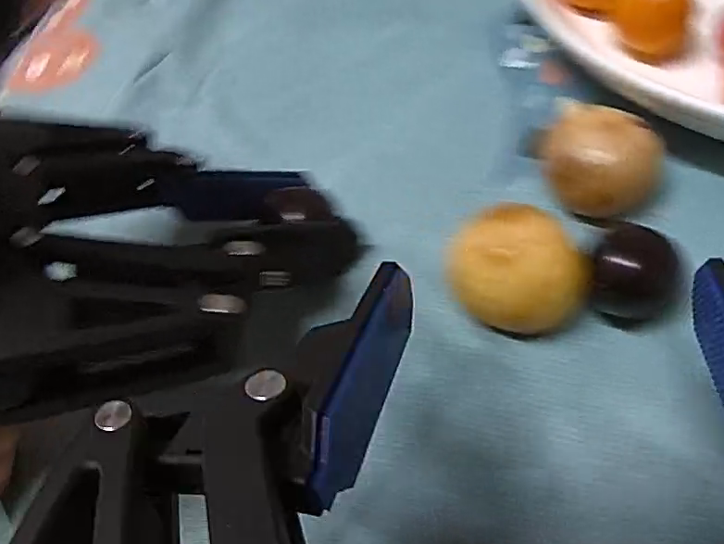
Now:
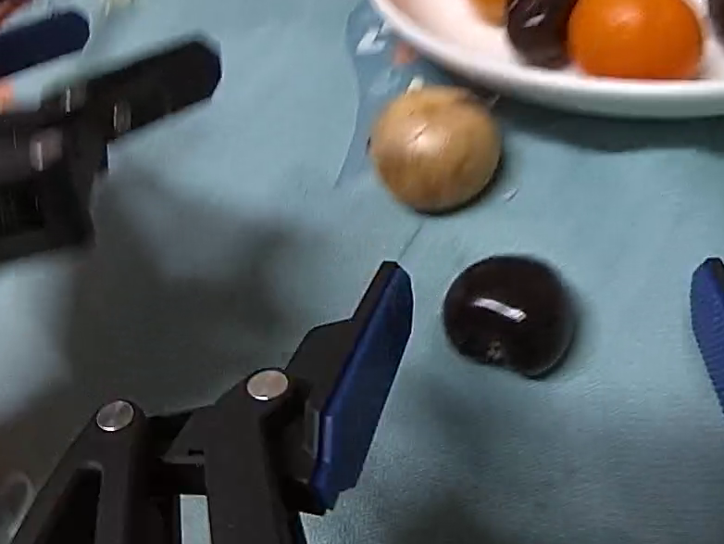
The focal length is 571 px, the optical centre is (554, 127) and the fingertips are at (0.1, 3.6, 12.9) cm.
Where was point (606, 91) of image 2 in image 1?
out of view
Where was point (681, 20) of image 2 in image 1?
out of view
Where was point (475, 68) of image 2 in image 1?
[650, 92]
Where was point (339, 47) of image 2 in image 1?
[482, 58]
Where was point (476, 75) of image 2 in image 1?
[649, 99]
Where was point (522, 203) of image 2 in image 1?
[676, 220]
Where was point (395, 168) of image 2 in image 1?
[570, 175]
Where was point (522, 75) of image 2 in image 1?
[691, 104]
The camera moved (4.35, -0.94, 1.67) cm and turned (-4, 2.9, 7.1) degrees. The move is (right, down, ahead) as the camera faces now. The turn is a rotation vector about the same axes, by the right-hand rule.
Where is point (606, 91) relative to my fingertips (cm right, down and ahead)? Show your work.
Match in image 1: out of view, so can't triangulate
Depth: about 15.4 cm
Right of the camera = (x - centre x) * depth / focal length = (606 - 554) * 15.4 / 571 = 1.4 cm
Down from the camera = (y - centre y) * depth / focal length = (91 - 127) * 15.4 / 571 = -1.0 cm
From the fingertips = (right, down, depth) - fingertips = (1.4, -1.0, 15.4) - (0.1, 3.6, 12.9) = (1.3, -4.6, 2.5) cm
Between the fingers? no
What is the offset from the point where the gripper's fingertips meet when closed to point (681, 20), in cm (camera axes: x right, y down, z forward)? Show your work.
Match in image 1: out of view, so can't triangulate
Depth: about 17.0 cm
Right of the camera: about 3.9 cm
Down from the camera: about -3.3 cm
From the fingertips = (right, down, depth) - fingertips = (3.9, -3.3, 17.0) - (0.1, 3.6, 12.9) = (3.8, -6.9, 4.1) cm
Between the fingers? no
